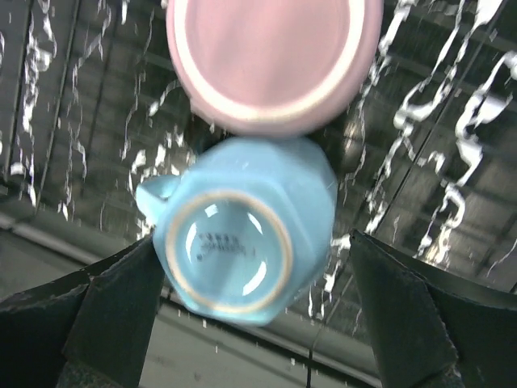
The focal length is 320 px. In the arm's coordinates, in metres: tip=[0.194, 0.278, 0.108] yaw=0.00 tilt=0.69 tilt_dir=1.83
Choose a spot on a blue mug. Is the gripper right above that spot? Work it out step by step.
Blue mug: pixel (243, 222)
Spot straight below the gripper: (257, 238)
Error right in the picture ≈ 0.003 m
Error up in the picture ≈ 0.019 m
Picture right, in the arm's axes = (cos(yaw), sin(yaw)) = (cos(0.00), sin(0.00)) = (1.000, 0.000)
Picture up, in the arm's axes = (-sin(yaw), cos(yaw)) = (0.000, 1.000)
Move = error right × picture right + error up × picture up = 0.003 × (1.000, 0.000) + 0.019 × (0.000, 1.000) = (0.003, 0.019) m
New position = tip + move = (0.194, 0.278) + (0.003, 0.019) = (0.197, 0.297) m
Length of the move = √(0.003² + 0.019²) = 0.019 m
Lined up (within 0.02 m)? 0.019 < 0.02, so yes
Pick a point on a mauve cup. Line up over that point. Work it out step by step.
Mauve cup: pixel (266, 68)
Spot straight below the gripper: (257, 238)
Error right in the picture ≈ 0.008 m
Error up in the picture ≈ 0.073 m
Picture right, in the arm's axes = (cos(yaw), sin(yaw)) = (cos(0.00), sin(0.00)) = (1.000, 0.000)
Picture up, in the arm's axes = (-sin(yaw), cos(yaw)) = (0.000, 1.000)
Move = error right × picture right + error up × picture up = 0.008 × (1.000, 0.000) + 0.073 × (0.000, 1.000) = (0.008, 0.073) m
New position = tip + move = (0.194, 0.278) + (0.008, 0.073) = (0.202, 0.351) m
Length of the move = √(0.008² + 0.073²) = 0.073 m
Lined up before moving (within 0.02 m)? 0.073 ≥ 0.02, so no
